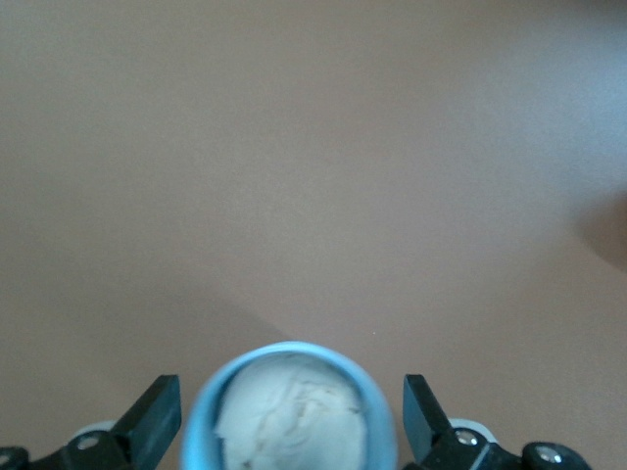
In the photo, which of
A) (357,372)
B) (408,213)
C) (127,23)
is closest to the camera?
(357,372)

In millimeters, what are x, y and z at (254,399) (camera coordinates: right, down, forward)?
(-26, 68, 159)

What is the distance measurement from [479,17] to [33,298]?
381 millimetres

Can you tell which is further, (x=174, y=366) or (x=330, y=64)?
(x=330, y=64)

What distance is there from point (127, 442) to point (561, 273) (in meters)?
0.271

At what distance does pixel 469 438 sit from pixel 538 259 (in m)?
0.198

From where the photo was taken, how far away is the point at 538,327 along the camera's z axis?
253 millimetres

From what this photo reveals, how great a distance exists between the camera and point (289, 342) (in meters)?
0.247

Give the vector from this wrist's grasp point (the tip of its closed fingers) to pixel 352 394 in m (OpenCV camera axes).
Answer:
(0.026, 0.006, 0.001)

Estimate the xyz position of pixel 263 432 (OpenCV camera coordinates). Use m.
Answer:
(-0.022, 0.079, 0.154)

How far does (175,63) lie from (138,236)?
13.2cm

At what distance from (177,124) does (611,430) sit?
0.357 m

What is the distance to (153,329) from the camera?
0.814ft

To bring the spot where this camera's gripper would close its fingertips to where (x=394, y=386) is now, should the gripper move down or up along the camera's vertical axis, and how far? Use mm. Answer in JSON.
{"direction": "down", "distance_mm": 33}

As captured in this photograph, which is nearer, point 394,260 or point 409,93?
point 394,260

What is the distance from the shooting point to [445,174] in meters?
0.270

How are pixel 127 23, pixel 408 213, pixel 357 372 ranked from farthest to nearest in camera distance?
pixel 127 23
pixel 408 213
pixel 357 372

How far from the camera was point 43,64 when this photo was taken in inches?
10.96

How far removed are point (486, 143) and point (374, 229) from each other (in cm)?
10.5

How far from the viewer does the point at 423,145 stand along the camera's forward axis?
10.75 inches

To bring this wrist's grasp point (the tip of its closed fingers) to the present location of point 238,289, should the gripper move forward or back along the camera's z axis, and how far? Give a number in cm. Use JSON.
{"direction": "forward", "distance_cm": 8.9}

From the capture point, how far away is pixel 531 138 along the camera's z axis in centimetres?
27.6

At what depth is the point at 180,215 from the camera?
261mm

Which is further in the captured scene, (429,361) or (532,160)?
(532,160)

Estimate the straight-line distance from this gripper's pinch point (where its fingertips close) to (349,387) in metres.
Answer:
0.025

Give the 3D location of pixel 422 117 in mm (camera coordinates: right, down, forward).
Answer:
(78, -89, 277)

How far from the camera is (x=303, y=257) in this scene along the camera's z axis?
258 millimetres
